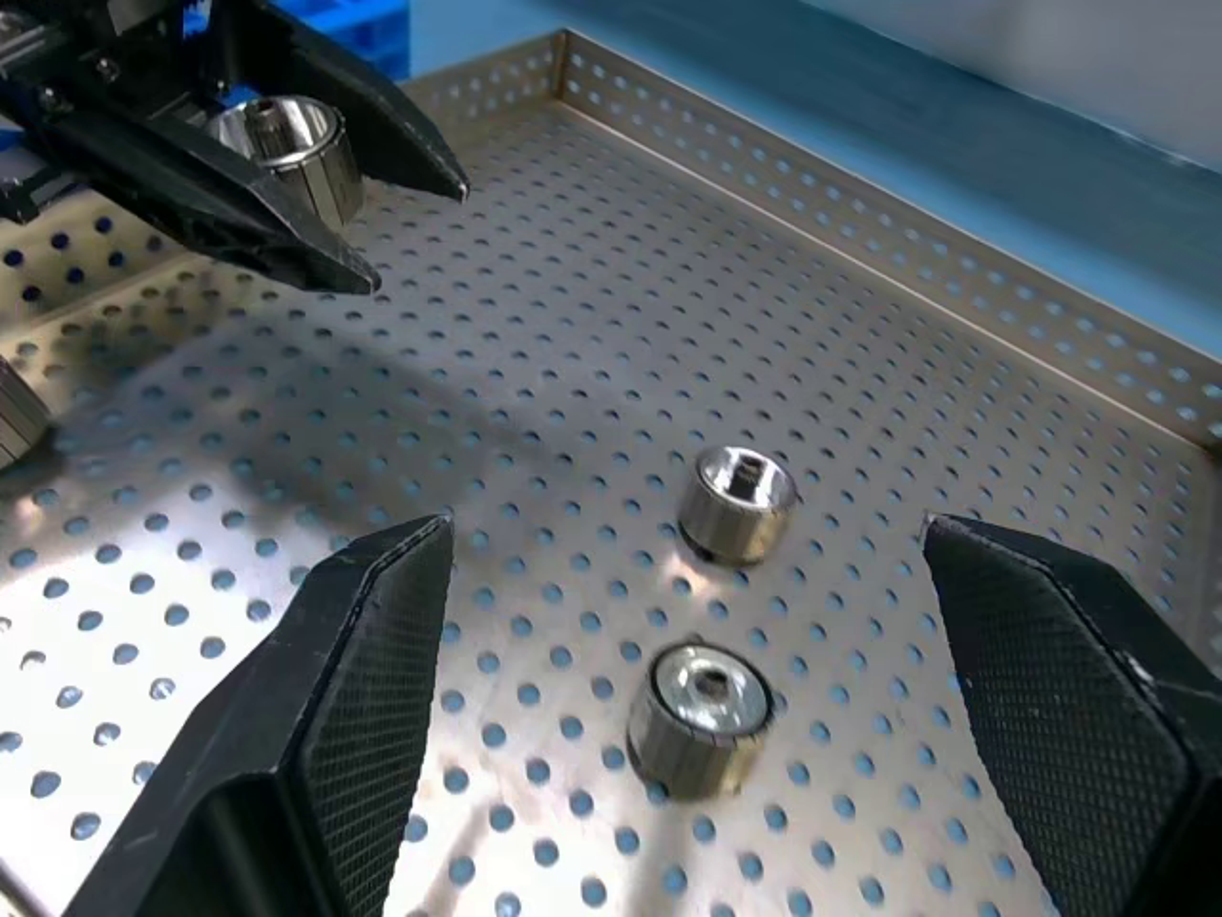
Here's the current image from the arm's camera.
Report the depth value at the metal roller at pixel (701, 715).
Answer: 19.7 cm.
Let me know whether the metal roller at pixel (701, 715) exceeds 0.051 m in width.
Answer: Nope.
